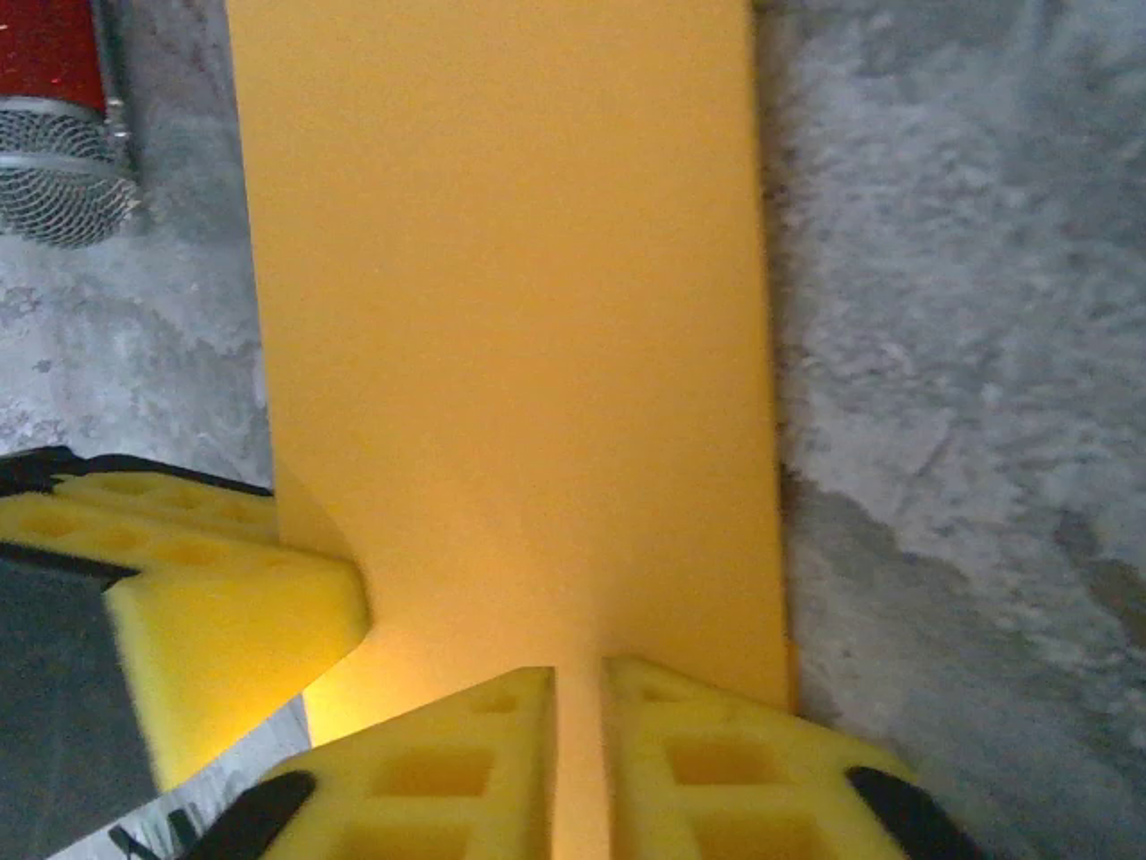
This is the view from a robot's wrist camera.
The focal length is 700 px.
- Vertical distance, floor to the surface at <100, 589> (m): 0.053
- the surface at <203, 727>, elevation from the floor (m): 0.043
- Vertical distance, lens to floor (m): 0.062
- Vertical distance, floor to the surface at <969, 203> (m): 0.000
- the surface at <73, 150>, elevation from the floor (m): 0.022
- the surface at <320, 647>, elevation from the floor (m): 0.023
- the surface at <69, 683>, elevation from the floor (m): 0.058
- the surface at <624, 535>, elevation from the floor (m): 0.000
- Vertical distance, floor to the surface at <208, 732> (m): 0.043
